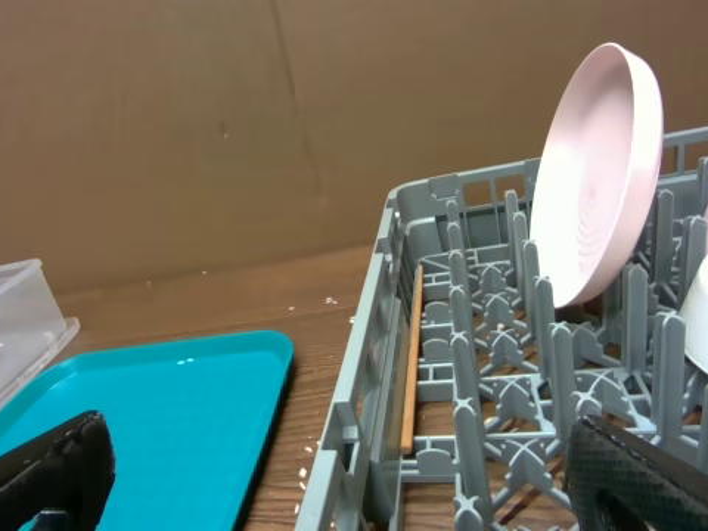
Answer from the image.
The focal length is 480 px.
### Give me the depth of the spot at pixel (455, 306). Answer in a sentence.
The spot at pixel (455, 306) lies at roughly 31.3 centimeters from the camera.

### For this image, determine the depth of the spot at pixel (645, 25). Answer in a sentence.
The spot at pixel (645, 25) is at a depth of 49.2 centimeters.

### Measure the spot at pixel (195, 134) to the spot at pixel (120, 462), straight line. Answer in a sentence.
The spot at pixel (120, 462) lies at a distance from the spot at pixel (195, 134) of about 40.5 centimeters.

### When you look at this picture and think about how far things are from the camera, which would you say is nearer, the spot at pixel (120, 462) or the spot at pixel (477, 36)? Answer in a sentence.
Between the spot at pixel (120, 462) and the spot at pixel (477, 36), the one that comes first in depth is the spot at pixel (120, 462).

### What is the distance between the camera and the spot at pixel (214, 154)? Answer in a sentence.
From where the picture was taken, the spot at pixel (214, 154) is about 62.1 centimeters away.

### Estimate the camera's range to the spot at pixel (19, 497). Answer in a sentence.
The spot at pixel (19, 497) has a depth from the camera of 6.7 centimeters.

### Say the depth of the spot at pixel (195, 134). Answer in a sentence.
The spot at pixel (195, 134) has a depth from the camera of 61.2 centimeters.

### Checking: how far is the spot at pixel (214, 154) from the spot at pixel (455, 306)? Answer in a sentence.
The distance separating the spot at pixel (214, 154) and the spot at pixel (455, 306) is roughly 43.2 centimeters.

